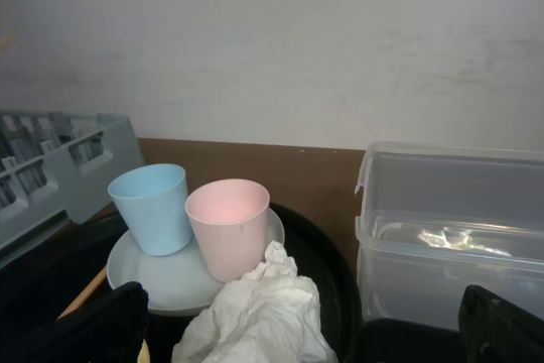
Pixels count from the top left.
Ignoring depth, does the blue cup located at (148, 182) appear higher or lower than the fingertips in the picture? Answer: Higher.
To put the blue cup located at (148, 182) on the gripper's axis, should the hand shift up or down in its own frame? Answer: Down.
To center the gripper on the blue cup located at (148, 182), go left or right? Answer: Left.
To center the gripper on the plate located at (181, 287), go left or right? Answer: Left.
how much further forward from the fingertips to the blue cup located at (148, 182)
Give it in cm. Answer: 26.0 centimeters.
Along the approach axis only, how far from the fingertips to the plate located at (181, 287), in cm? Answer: 18.0 centimeters.
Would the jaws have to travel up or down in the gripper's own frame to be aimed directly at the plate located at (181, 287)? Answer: Down.
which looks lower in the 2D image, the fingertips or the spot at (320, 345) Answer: The spot at (320, 345).
